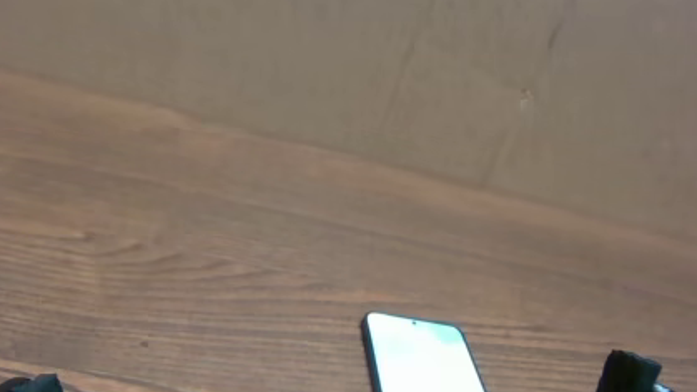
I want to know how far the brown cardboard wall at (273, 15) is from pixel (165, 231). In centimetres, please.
About 27.8 centimetres, straight-line.
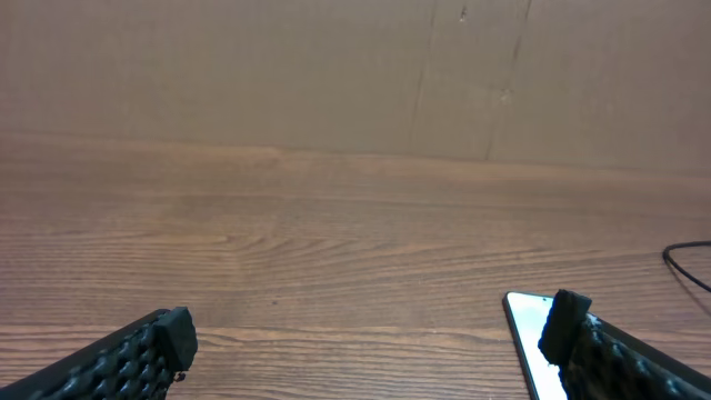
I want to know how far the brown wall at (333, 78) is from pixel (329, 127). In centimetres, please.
About 8.0 centimetres, straight-line.
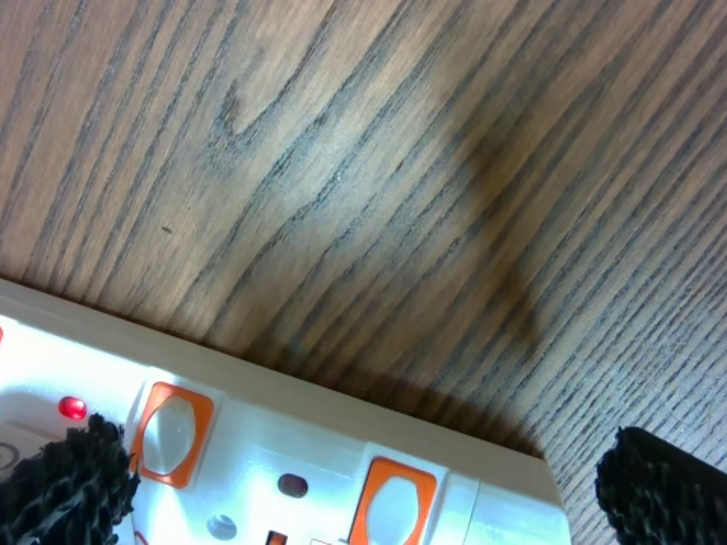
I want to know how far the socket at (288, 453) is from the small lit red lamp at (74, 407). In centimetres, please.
About 5.1 centimetres, straight-line.
